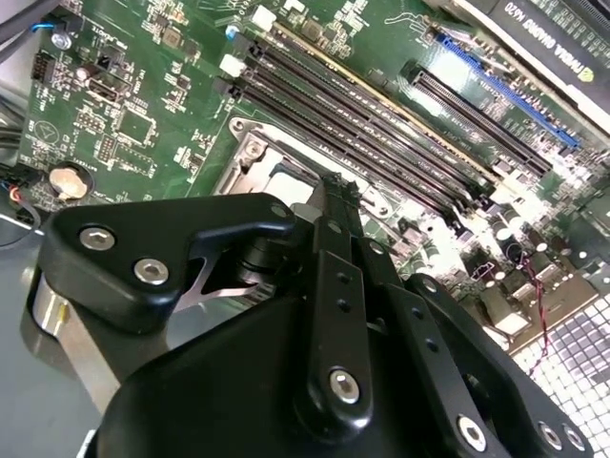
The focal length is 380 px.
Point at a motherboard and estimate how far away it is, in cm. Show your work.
Pixel: (164, 99)
Opposite edges: (40, 50), (604, 212)
Size in pixels = sqrt((604 - 40)**2 + (212 - 50)**2) = 587 px
Real size ~ 30.0 cm
Depth = focal length * real size / size in pixels = 380 * 30.0 / 587 = 19.4 cm
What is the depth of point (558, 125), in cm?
17.9
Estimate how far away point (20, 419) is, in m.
0.298
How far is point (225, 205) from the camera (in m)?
0.103
